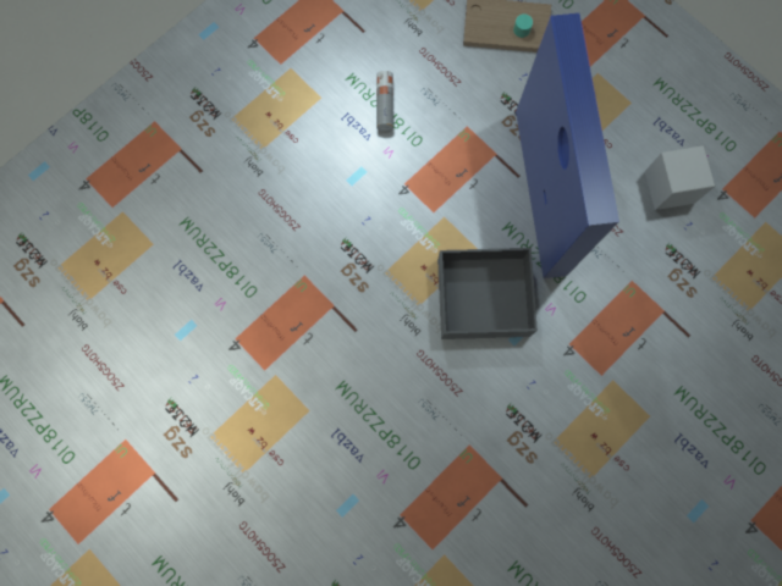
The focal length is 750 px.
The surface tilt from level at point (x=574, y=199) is 90°.
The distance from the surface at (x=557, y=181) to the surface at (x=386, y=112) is 24 cm.
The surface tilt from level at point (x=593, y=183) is 0°.
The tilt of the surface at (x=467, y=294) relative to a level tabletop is 0°.
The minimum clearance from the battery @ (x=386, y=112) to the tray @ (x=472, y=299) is 17 cm.
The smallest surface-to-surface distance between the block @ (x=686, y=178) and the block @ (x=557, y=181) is 11 cm.
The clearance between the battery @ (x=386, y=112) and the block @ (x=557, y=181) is 15 cm.
